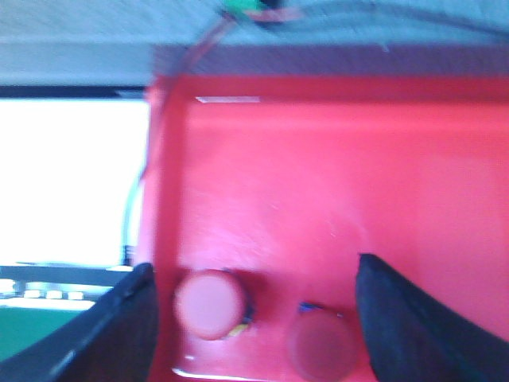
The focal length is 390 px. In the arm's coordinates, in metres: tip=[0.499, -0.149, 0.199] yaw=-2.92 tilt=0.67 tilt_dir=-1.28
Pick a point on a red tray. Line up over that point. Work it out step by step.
Red tray: pixel (280, 178)
Going straight down, the gripper lands at: (274, 300)
Offset right in the image ≈ 0.007 m
Offset up in the image ≈ 0.092 m
Image right, in the arm's axes = (cos(yaw), sin(yaw)) = (cos(-2.92), sin(-2.92)) = (-0.976, -0.220)
Image up, in the arm's axes = (-sin(yaw), cos(yaw)) = (0.220, -0.976)
Move = offset right × image right + offset up × image up = 0.007 × (-0.976, -0.220) + 0.092 × (0.220, -0.976) = (0.013, -0.091) m
Goal = tip + move = (0.499, -0.149) + (0.013, -0.091) = (0.512, -0.240) m
Length of the move = √(0.013² + (-0.091)²) = 0.092 m
Lined up already (within 0.02 m)? 0.092 ≥ 0.02, so no
